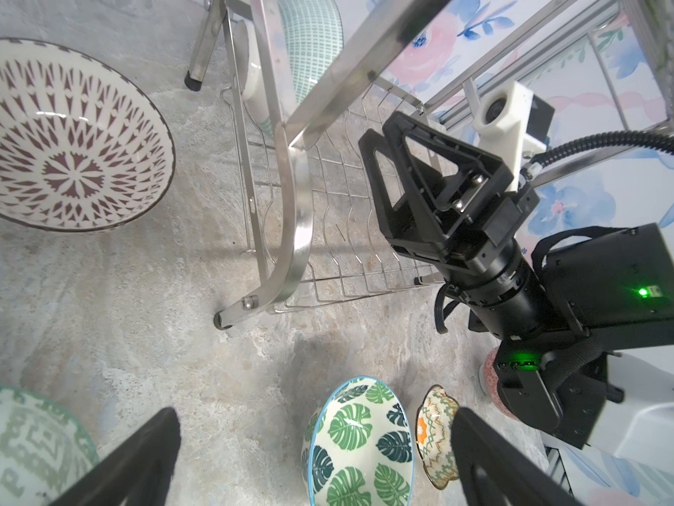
Query: When you look at this photo, can you tell me which of the two, the surface at x=155, y=345 or the surface at x=619, y=479, is positioned farther away from the camera that took it?
Result: the surface at x=619, y=479
Query: What's the camera's distance to the surface at x=375, y=361 (millimetres)?
Result: roughly 352 millimeters
Query: Is the surface at x=327, y=364 nearer the camera than the surface at x=168, y=317 is?
Result: no
Query: Who's closer to the camera, the surface at x=274, y=337 or the surface at x=372, y=268?
Result: the surface at x=274, y=337
Query: Tell me how far it is between the surface at x=274, y=337 and the surface at x=155, y=345. I need it in millimetres.
Result: roughly 102 millimeters
Query: If you measured straight from the surface at x=327, y=364 to the surface at x=168, y=317 with a ruler, what would you get (millimetres)?
Result: roughly 166 millimeters
